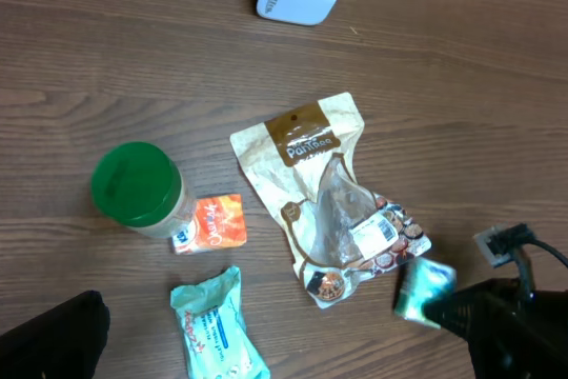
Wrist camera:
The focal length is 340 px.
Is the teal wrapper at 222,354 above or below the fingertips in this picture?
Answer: below
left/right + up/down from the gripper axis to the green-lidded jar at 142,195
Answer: left: 10.1 cm; down: 4.8 cm
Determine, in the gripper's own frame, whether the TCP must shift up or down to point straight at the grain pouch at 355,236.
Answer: down
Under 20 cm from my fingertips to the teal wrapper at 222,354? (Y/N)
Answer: N
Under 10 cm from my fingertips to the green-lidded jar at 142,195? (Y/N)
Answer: N
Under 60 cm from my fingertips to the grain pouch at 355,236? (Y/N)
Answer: Y
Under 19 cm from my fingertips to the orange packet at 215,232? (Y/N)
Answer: N
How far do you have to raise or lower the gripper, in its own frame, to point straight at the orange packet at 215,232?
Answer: down: 11.6 cm
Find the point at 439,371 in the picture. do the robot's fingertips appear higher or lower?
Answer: higher
